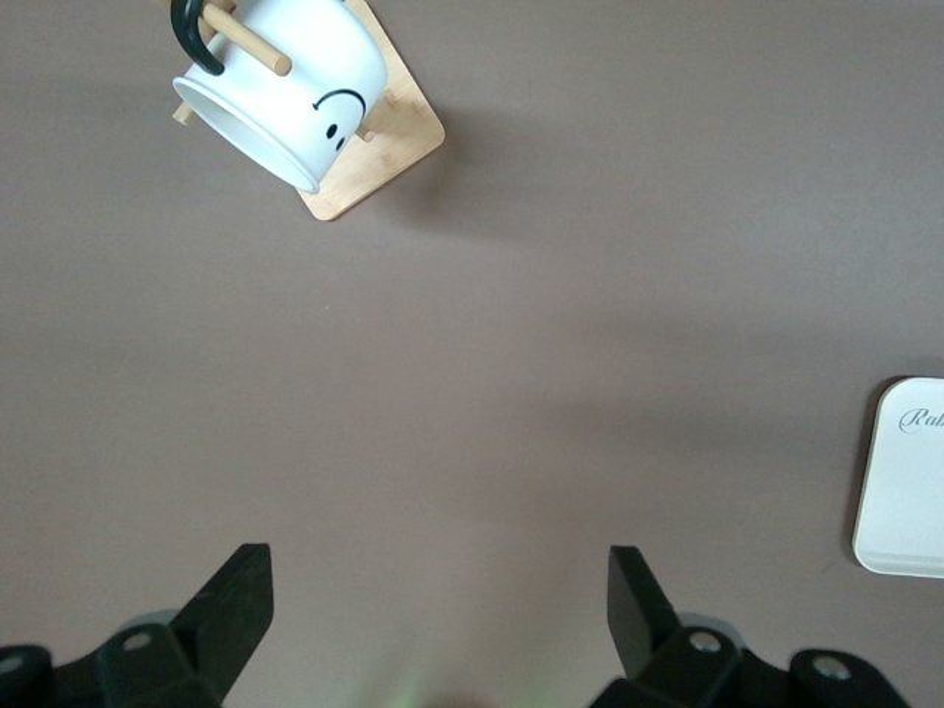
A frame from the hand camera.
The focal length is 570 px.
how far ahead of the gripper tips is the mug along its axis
15.7 centimeters
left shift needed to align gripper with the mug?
Yes
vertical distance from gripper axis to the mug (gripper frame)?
Up by 17.7 centimeters
